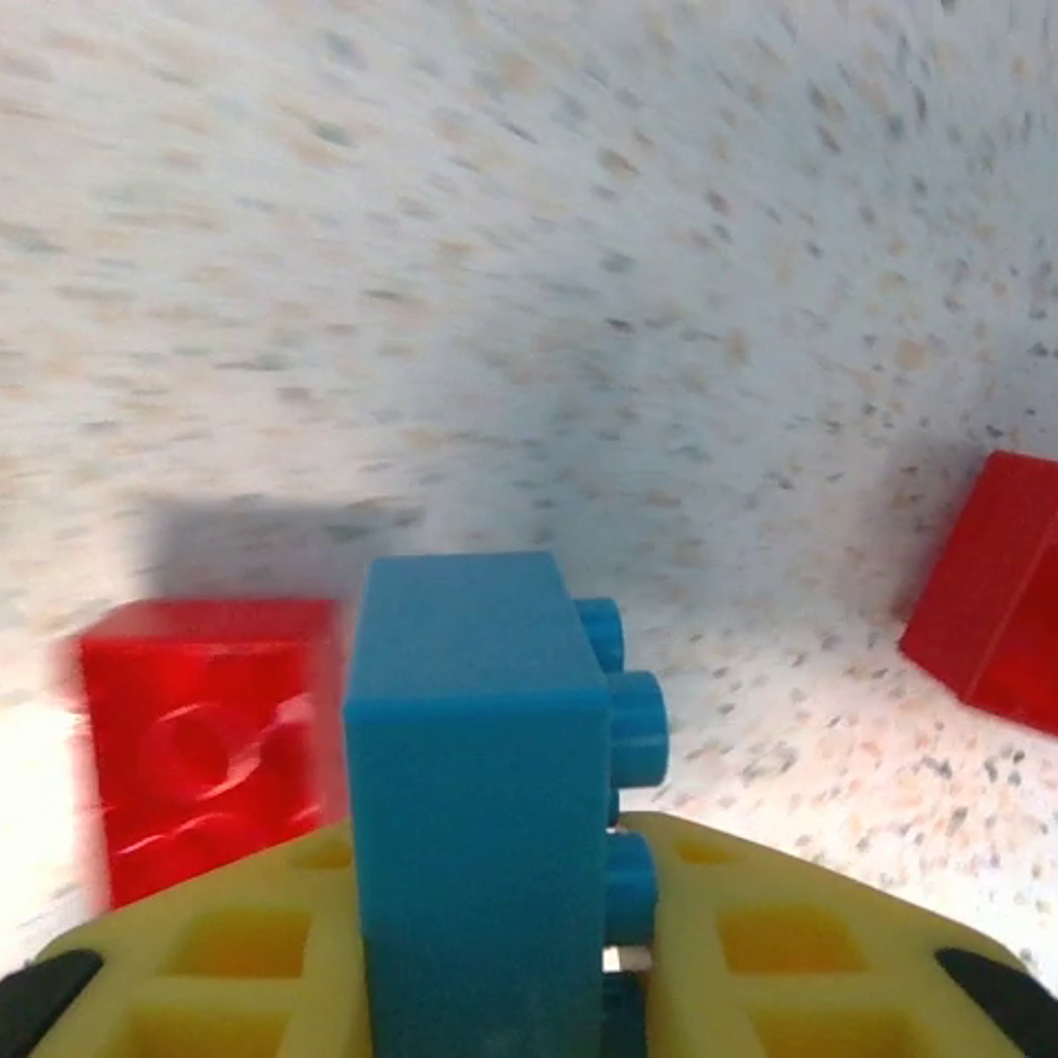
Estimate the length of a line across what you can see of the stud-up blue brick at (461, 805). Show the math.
Real size ≈ 1.9 cm
Opposite edges: (351, 805), (613, 805)
Size in the image = 613 − 351 = 262 px
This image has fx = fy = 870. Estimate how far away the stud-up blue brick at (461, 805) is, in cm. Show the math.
Depth = focal length × real size ÷ size in the image = 870 × 1.9 ÷ 262 = 6.3 cm
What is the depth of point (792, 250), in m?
0.117
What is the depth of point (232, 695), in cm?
11.1
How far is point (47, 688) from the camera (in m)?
0.134
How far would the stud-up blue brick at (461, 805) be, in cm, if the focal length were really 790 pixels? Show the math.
Depth = focal length × real size ÷ size in the image = 790 × 1.9 ÷ 262 = 5.7 cm
